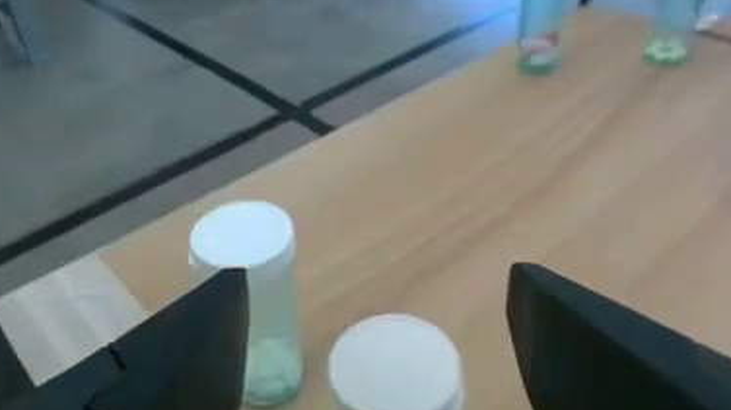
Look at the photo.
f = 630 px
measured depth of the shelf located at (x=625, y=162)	29 centimeters
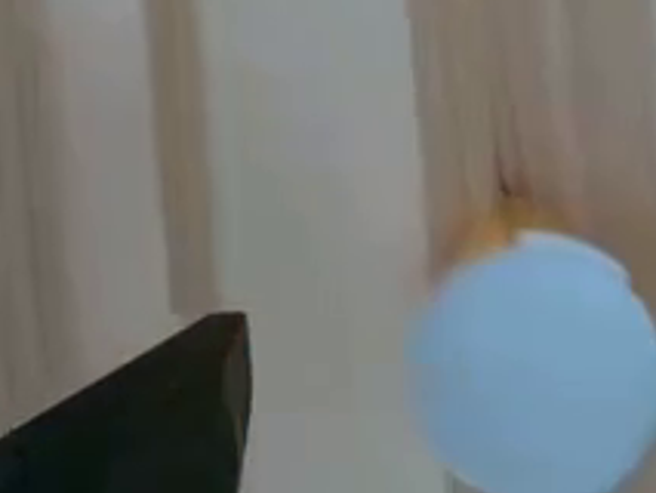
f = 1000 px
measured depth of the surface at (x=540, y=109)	16 centimeters
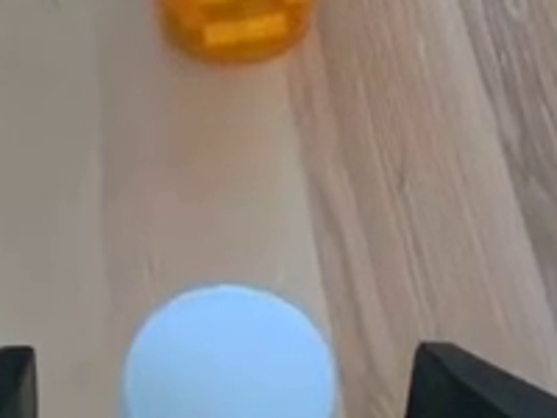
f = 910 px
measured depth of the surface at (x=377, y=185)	20 centimeters
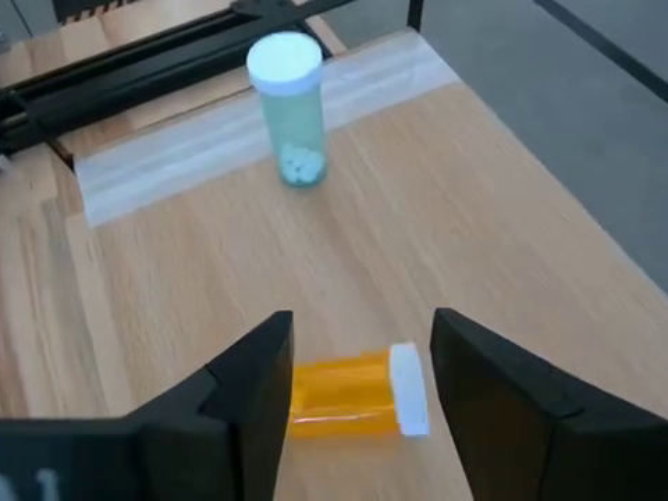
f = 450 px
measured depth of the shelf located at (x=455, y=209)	20 centimeters
